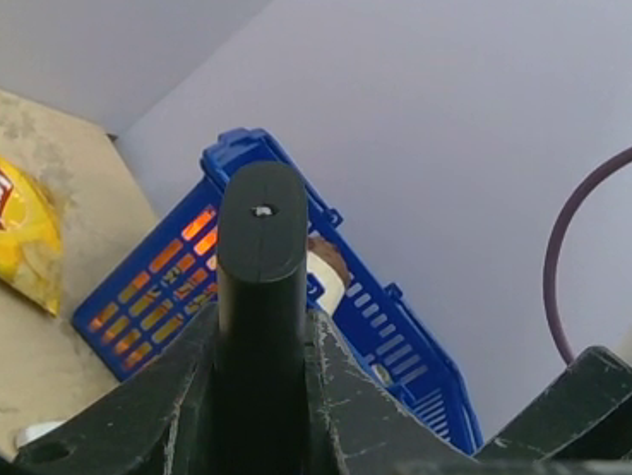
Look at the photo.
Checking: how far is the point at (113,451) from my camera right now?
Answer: About 0.075 metres.
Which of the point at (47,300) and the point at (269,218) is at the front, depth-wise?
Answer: The point at (269,218).
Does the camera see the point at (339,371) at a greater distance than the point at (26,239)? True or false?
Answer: False.
